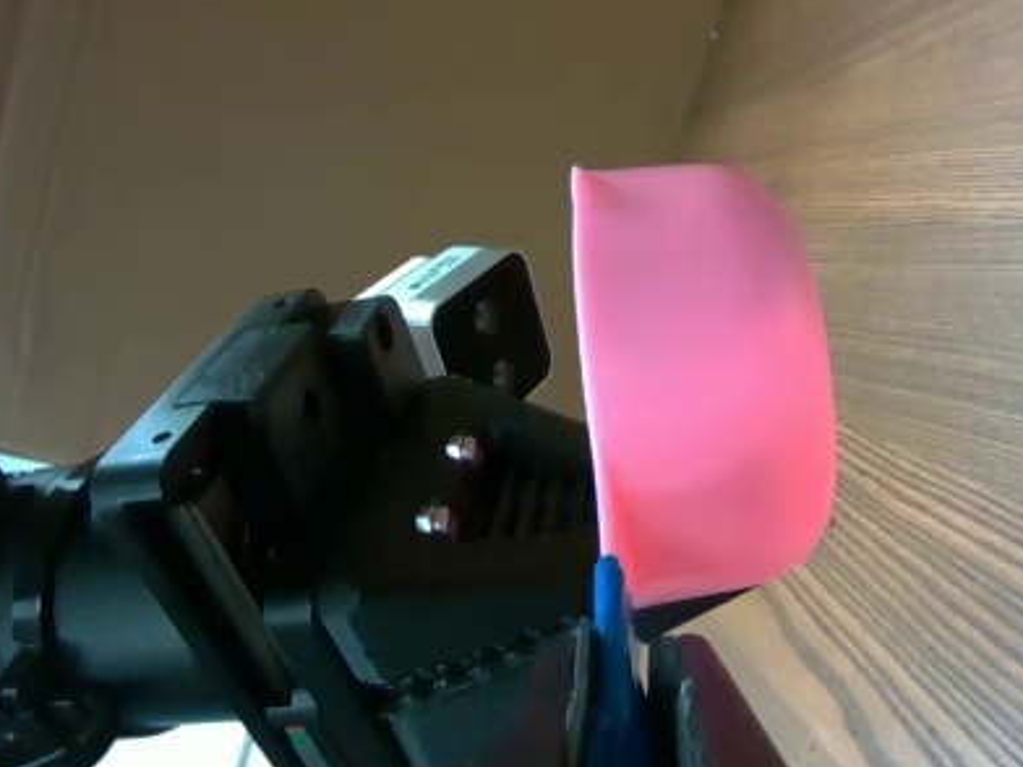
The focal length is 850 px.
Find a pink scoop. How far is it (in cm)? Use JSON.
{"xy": [705, 356], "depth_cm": 11.1}
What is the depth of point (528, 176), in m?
0.831
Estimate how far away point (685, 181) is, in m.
0.127
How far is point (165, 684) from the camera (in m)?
0.154
